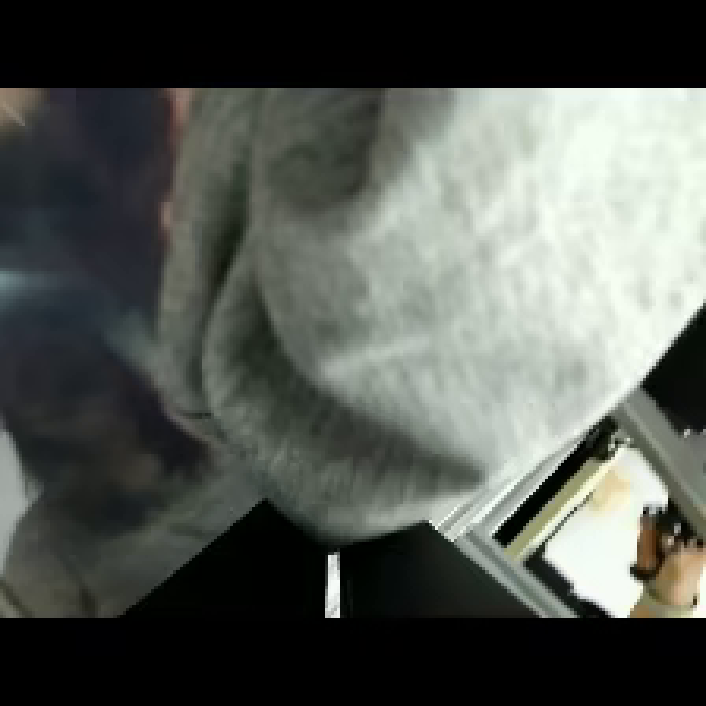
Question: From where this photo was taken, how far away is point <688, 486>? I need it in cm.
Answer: about 52.4 centimeters

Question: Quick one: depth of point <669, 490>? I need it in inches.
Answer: about 20.8 inches

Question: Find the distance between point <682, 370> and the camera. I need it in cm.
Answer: about 67.9 centimeters

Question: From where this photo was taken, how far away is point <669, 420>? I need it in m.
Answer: about 0.713 meters

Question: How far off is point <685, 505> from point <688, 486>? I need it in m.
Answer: about 0.013 meters

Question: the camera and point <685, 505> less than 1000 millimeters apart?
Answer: yes

